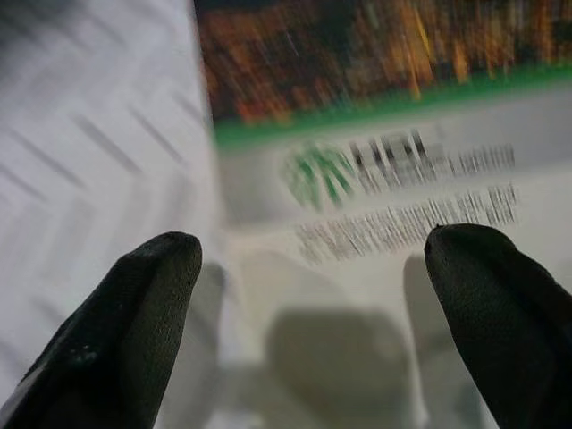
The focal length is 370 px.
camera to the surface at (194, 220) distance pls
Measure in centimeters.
Approximately 12.5 centimeters.
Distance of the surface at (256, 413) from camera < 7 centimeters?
No.
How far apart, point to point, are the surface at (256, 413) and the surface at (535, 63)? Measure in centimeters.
Approximately 15.3 centimeters.
